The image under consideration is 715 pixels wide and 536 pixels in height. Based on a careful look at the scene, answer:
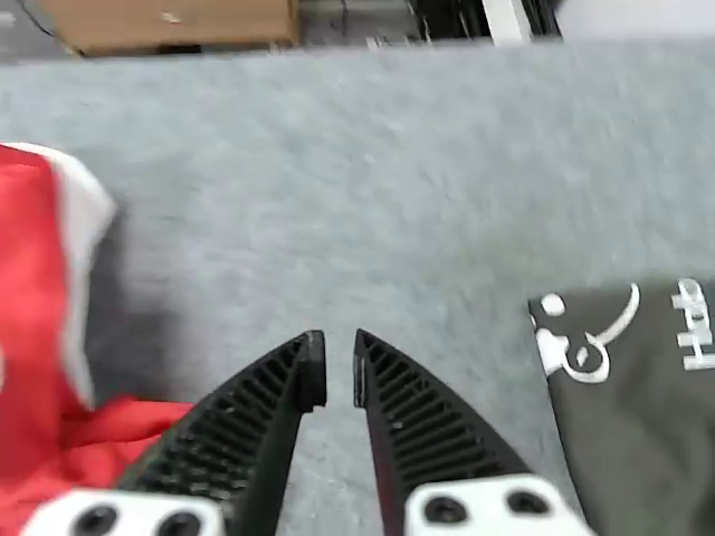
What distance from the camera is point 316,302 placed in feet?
1.02

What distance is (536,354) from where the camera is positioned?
0.30 metres

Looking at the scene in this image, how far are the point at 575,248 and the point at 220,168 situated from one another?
9.28 inches

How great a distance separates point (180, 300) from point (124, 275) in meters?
0.04

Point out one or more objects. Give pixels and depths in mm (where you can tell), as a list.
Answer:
- red shirt (39, 335)
- dark shirt (637, 392): 293 mm

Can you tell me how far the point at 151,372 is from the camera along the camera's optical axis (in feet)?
0.99

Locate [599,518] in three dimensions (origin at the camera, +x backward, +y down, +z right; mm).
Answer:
(-274, 138, 137)

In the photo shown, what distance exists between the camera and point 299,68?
364 mm

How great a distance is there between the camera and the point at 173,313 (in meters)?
0.31

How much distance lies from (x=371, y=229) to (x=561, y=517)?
0.856ft

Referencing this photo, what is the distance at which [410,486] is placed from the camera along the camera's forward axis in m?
0.08

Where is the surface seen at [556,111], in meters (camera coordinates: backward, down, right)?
(-0.350, -0.103, 0.145)

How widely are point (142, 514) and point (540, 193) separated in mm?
314

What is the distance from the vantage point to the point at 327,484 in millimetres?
279

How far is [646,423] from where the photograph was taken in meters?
0.29
